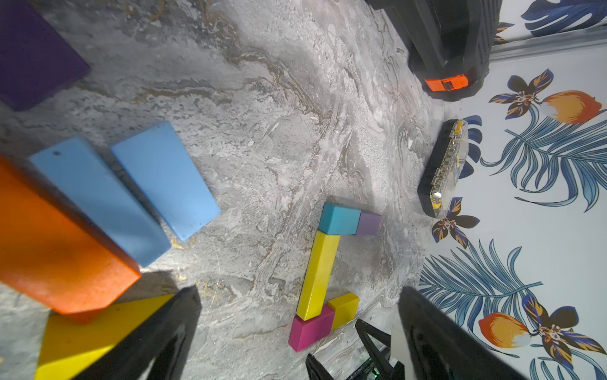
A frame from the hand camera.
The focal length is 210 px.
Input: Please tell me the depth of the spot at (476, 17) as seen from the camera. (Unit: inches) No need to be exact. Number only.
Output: 10
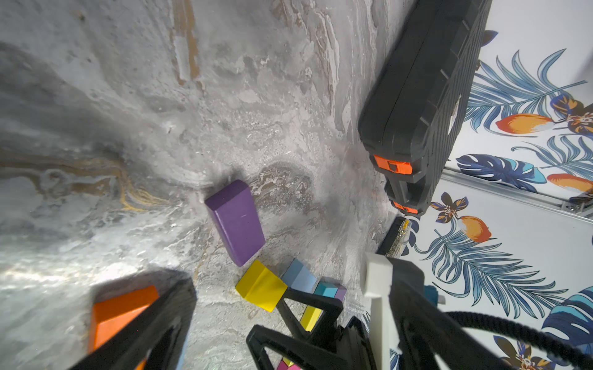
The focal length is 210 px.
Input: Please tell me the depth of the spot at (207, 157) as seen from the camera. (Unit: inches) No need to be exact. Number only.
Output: 5
